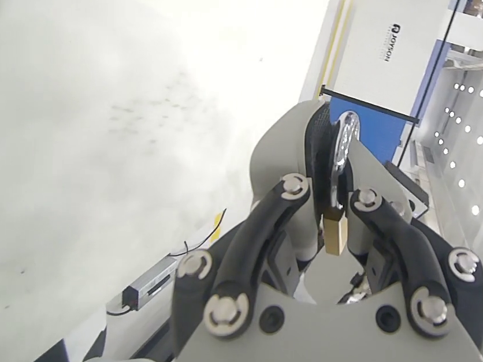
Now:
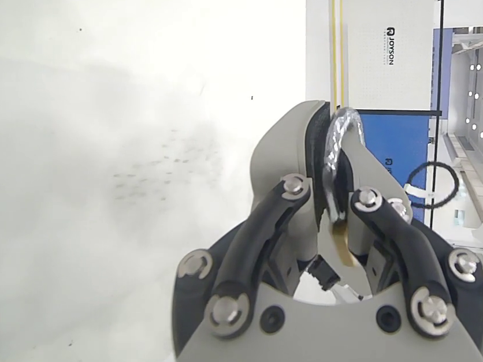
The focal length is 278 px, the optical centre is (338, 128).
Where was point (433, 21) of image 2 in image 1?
[438, 31]
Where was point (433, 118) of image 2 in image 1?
[409, 123]
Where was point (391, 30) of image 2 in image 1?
[396, 27]
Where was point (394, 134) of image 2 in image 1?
[368, 128]
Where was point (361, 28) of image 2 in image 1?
[368, 15]
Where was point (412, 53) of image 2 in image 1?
[408, 56]
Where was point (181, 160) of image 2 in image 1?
[180, 106]
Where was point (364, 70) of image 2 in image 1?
[358, 58]
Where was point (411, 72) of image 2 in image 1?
[401, 74]
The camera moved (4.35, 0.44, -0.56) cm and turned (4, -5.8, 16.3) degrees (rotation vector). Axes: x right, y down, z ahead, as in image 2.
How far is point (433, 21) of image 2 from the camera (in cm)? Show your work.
Match in image 1: (438, 31)
Lens distortion: small
Without the rotation = (438, 31) rotated by (-4, 5.8, -16.3) degrees = (438, 21)
Parallax in x = 438 - 433 = 5 px, too small to triangulate
Depth by eye ≈ 278.8 cm
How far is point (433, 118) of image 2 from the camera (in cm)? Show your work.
Match in image 1: (409, 123)
Lens distortion: small
Without the rotation = (409, 123) rotated by (-4, 5.8, -16.3) degrees = (438, 118)
Parallax in x = 438 - 433 = 5 px, too small to triangulate
Depth by eye ≈ 308.5 cm
